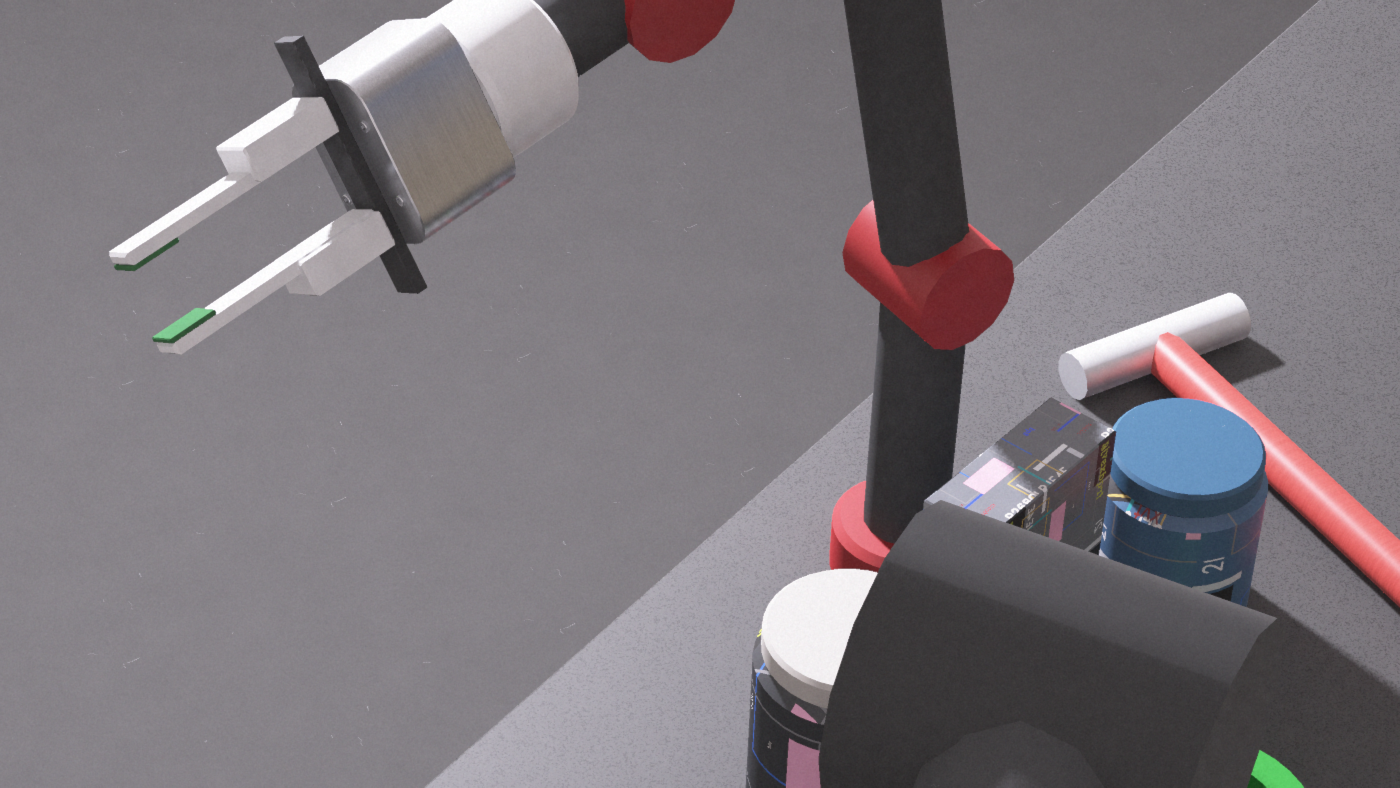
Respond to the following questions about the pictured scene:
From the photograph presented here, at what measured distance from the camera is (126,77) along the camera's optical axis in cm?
337.7

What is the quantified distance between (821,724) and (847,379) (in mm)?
1575

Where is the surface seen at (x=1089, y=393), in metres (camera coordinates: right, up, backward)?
(0.209, 0.000, -1.797)

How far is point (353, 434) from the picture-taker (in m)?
2.961

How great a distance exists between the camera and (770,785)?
1.520 m

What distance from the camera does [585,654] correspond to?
1.645 meters

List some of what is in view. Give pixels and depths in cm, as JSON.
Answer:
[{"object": "hammer", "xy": [1195, 378], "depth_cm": 178.7}]

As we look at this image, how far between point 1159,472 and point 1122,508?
0.026 meters

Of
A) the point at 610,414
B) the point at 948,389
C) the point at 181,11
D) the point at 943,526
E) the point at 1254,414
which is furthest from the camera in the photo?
the point at 181,11

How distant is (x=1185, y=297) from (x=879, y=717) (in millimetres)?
892

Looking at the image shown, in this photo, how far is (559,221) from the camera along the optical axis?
3.211m

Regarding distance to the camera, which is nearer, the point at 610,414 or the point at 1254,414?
the point at 1254,414

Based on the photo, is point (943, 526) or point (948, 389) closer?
point (943, 526)

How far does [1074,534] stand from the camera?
60.98 inches

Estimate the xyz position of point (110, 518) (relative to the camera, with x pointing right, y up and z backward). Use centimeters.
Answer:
(-50.5, -10.7, -286.7)

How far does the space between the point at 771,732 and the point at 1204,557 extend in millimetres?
251

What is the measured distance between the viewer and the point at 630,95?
337.8 cm

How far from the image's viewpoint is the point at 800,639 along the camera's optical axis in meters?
1.487
